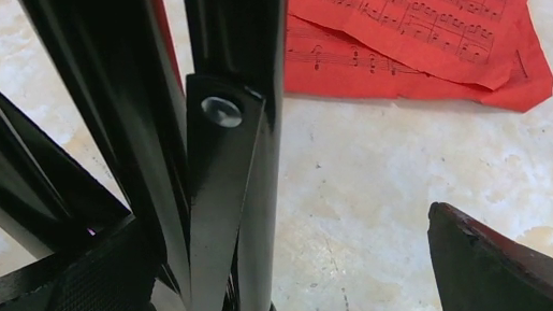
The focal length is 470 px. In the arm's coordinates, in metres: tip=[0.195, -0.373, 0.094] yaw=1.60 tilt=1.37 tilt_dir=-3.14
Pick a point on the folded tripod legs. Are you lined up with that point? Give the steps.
Folded tripod legs: pixel (230, 166)
Going straight down, the gripper lands at: (272, 277)
Offset right in the image: about -0.020 m
Offset up in the image: about -0.012 m (measured in the arm's xy plane; from this camera angle, the point appears above the landing spot)
Image right, in the arm's axes = (cos(yaw), sin(yaw)) = (cos(1.60), sin(1.60)) = (-0.029, 1.000)
Image up, in the arm's axes = (-sin(yaw), cos(yaw)) = (-1.000, -0.029)
Move = offset right * image right + offset up * image up = -0.020 * (-0.029, 1.000) + (-0.012) * (-1.000, -0.029) = (0.013, -0.020) m
New position = tip + move = (0.195, -0.373) + (0.013, -0.020) = (0.208, -0.393) m
Length of the move = sqrt(0.013^2 + (-0.020)^2) = 0.024 m
Lined up (within 0.02 m)? 0.024 >= 0.02, so no
